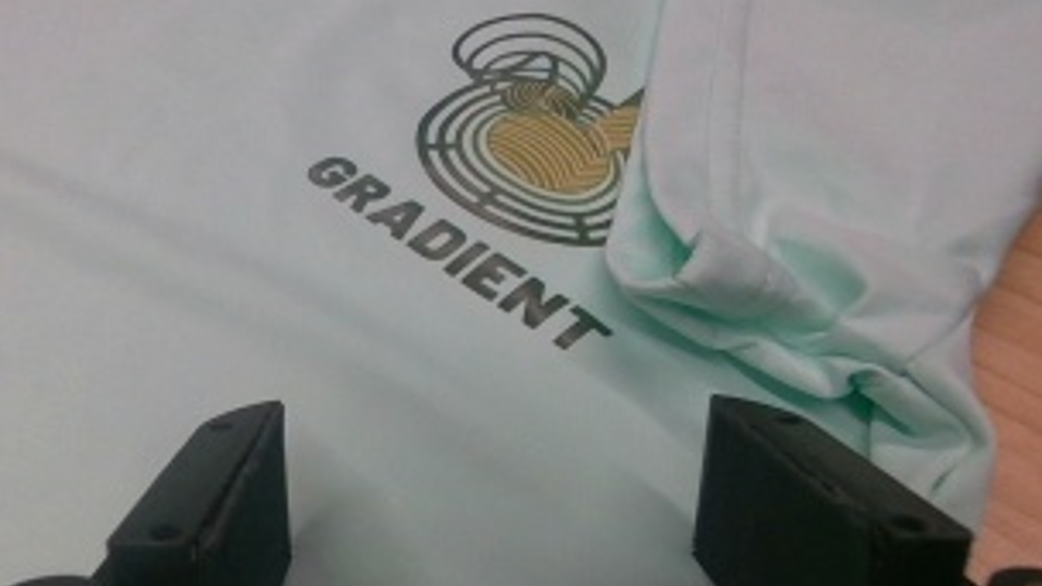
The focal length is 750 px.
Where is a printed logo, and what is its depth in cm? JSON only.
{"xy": [522, 142], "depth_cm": 15.0}
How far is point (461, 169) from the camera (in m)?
0.146
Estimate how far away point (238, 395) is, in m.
0.121
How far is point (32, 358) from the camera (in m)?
0.126
